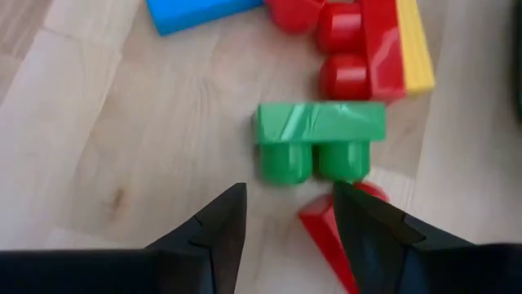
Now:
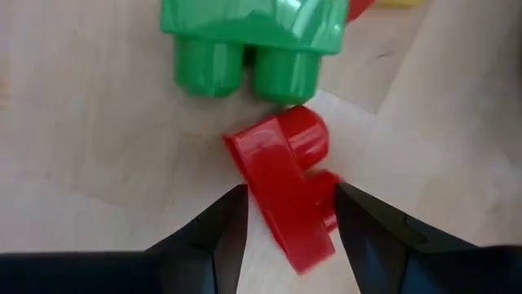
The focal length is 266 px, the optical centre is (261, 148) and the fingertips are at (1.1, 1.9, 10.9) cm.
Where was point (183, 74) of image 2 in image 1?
[269, 171]
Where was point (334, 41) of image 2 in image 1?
[380, 131]
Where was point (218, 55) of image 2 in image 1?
[293, 154]
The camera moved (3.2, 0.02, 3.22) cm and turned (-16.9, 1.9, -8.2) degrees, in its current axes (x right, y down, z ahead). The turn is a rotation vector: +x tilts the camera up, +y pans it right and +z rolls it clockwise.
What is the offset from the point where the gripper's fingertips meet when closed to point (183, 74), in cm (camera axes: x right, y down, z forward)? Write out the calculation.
Same point in image 1: (269, 171)
Lens distortion: small
With the camera's turn undone = (269, 171) rotated by (16.9, -1.9, 8.2) degrees = (262, 92)
Parallax in x = 262 − 183 = 79 px
Pixels from centre = 262 − 261 = 1 px
Depth = (focal length × move right − pixels from centre × move ahead) / parallax = (266 × 3.2 − 1 × 3.22) / 79 = (851.2 − 3.22) / 79 = 847.98 / 79 = 10.7 cm
Right of the camera = (x − centre x) × depth / focal length = (183 − 261) × 10.7 / 266 = -3.1 cm
Down from the camera = (y − centre y) × depth / focal length = (74 − 148) × 10.7 / 266 = -3.0 cm
From the fingertips = (right, down, depth) − fingertips = (-3.1, -3.0, 10.7) − (1.1, 1.9, 10.9) = (-4.2, -4.9, -0.2) cm
Is that point where the fingertips would close? no
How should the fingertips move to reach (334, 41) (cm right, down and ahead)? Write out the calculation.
Same point in image 1: (380, 131)
Lens distortion: small
With the camera's turn undone = (380, 131) rotated by (16.9, -1.9, 8.2) degrees = (383, 67)
Parallax in x = 383 − 334 = 49 px
Pixels from centre = 383 − 261 = 122 px
Depth = (focal length × move right − pixels from centre × move ahead) / parallax = (266 × 3.2 − 122 × 3.22) / 49 = (851.2 − 392.84) / 49 = 458.36 / 49 = 9.4 cm
Right of the camera = (x − centre x) × depth / focal length = (334 − 261) × 9.4 / 266 = 2.6 cm
Down from the camera = (y − centre y) × depth / focal length = (41 − 148) × 9.4 / 266 = -3.8 cm
From the fingertips = (right, down, depth) − fingertips = (2.6, -3.8, 9.4) − (1.1, 1.9, 10.9) = (1.5, -5.7, -1.5) cm
Is that point where the fingertips would close? no
